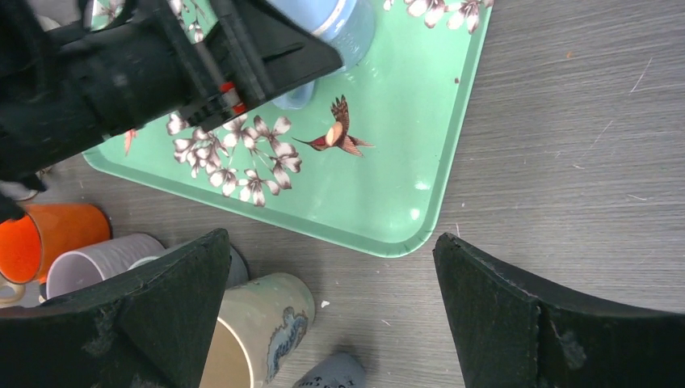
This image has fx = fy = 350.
To push the orange mug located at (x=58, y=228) toward the handle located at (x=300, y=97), which side of the orange mug does my hand go on, right or left, from the camera's view?
Answer:
left
Explaining to a person looking back at the camera: is the orange mug on their right or left relative to the handle?
Answer:
right
